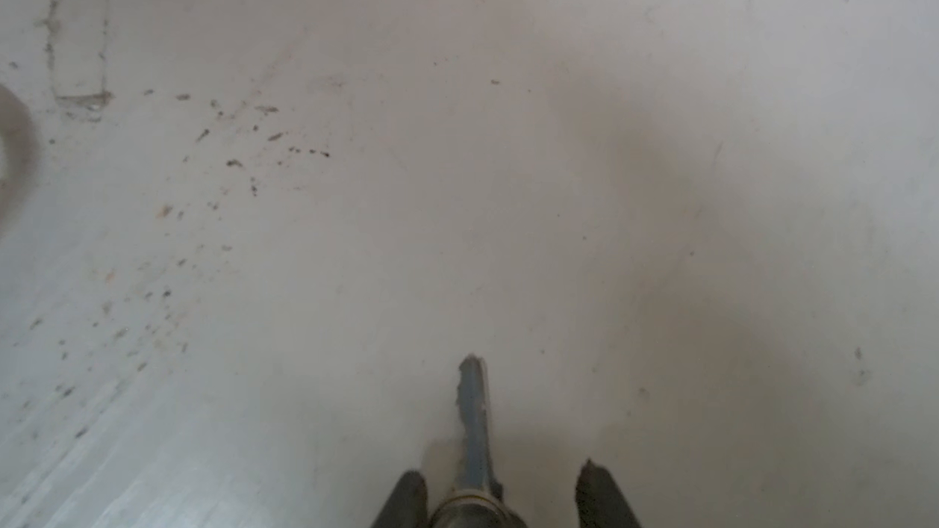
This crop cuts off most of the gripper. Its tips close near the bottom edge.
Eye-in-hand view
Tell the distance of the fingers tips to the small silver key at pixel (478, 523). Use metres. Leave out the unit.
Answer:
0.007
